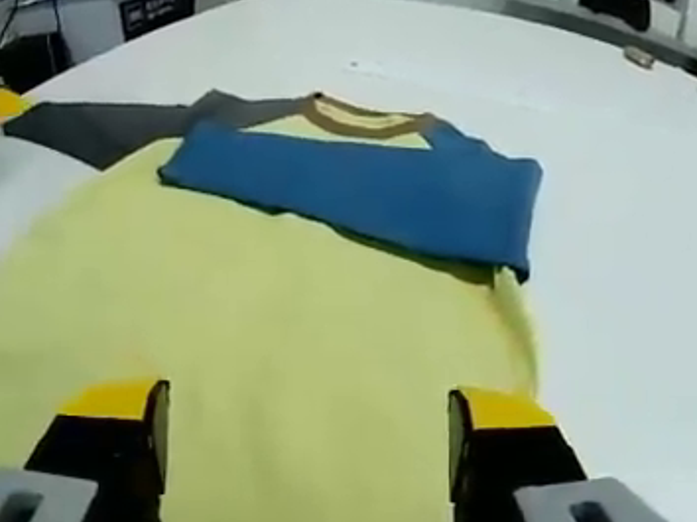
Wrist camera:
How much farther from the viewer is the blue sleeve near (361,190) than the surface at (58,392)? No need to be exact.
Answer:
About 13 centimeters.
How much farther from the viewer is the garment near (272,357) than the surface at (258,513)? No need to be exact.
Answer:
About 6 centimeters.
How much farther from the viewer is the surface at (239,201) than the surface at (144,351)? No need to be exact.
Answer:
About 9 centimeters.
